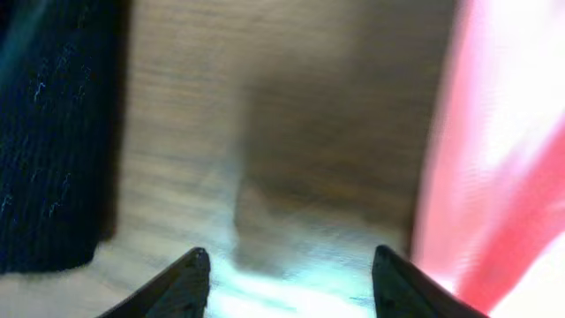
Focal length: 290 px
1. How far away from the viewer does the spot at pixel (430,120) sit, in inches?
4.1 inches.
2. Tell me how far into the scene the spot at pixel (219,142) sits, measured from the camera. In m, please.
0.116 metres.
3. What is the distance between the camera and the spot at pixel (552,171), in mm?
99 millimetres.
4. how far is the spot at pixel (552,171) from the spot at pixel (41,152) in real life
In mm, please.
185 millimetres.
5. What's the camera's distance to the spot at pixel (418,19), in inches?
4.0 inches.
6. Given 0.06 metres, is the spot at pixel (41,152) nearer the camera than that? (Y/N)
N.
